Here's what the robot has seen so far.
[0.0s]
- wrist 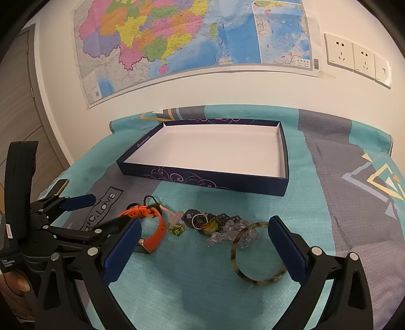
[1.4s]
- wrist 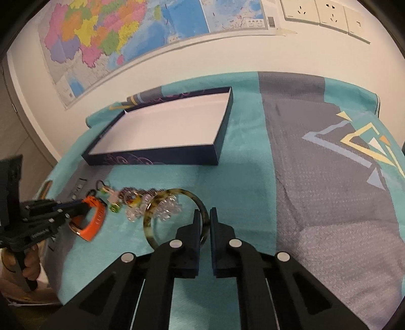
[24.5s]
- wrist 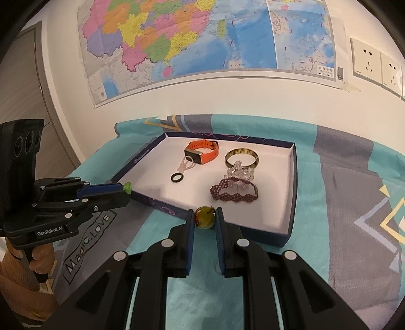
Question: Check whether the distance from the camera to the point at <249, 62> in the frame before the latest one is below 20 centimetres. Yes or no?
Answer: no

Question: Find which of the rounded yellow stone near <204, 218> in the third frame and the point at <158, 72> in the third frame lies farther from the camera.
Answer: the point at <158, 72> in the third frame

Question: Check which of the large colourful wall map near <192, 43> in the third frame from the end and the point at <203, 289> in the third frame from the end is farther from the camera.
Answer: the large colourful wall map near <192, 43> in the third frame from the end

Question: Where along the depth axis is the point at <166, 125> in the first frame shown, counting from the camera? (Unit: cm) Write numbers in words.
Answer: forty centimetres

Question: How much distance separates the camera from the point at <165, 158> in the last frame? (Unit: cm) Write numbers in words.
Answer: thirty-two centimetres

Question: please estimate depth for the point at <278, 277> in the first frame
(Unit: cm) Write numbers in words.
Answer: eleven centimetres

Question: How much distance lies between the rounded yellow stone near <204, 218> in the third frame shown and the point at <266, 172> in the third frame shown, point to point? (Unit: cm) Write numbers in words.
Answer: seventeen centimetres

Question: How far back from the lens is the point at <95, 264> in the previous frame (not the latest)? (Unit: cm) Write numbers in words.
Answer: thirteen centimetres

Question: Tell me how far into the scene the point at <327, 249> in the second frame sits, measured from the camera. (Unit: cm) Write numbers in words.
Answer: nine centimetres

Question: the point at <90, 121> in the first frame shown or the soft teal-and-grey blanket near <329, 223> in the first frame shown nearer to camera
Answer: the soft teal-and-grey blanket near <329, 223> in the first frame shown

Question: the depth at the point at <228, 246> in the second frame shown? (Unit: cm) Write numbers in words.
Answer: seven centimetres

